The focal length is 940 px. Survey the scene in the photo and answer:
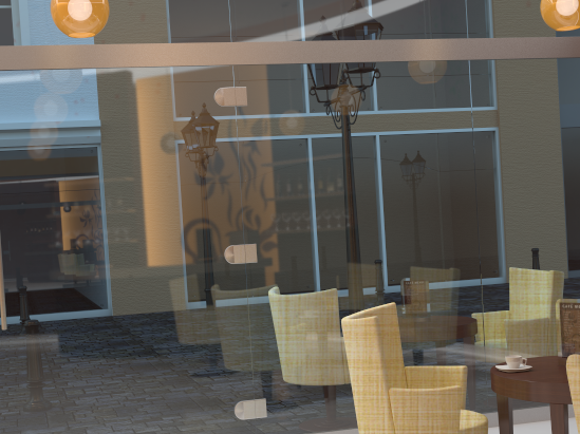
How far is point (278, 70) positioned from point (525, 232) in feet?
6.72

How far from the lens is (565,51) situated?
666 cm

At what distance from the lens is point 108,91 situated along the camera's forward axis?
5.75 m

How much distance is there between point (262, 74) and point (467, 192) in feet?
5.29

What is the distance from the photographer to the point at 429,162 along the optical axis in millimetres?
6352

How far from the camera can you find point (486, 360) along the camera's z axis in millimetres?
6438

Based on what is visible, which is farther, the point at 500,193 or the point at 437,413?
the point at 500,193

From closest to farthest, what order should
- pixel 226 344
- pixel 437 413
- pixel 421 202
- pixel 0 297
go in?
1. pixel 437 413
2. pixel 0 297
3. pixel 226 344
4. pixel 421 202

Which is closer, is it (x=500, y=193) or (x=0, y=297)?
(x=0, y=297)

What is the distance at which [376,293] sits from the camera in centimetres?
622

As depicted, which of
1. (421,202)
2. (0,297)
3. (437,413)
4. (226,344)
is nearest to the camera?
(437,413)

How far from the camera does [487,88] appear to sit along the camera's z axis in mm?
6492

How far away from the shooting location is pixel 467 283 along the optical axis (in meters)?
6.41

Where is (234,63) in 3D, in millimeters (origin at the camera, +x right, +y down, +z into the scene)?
(-357, -968, 5974)

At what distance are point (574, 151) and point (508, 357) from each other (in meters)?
2.45

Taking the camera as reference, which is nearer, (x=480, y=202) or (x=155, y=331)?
(x=155, y=331)

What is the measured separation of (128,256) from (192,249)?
0.41 m

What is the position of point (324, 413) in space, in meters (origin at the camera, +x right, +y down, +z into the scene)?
(0.23, 1.29, 6.10)

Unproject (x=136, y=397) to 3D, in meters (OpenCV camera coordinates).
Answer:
(-0.95, 1.12, 5.74)

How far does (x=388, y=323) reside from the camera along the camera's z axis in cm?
497

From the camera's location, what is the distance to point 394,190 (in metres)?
6.28

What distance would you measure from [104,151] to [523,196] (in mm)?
2873

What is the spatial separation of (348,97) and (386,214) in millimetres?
809
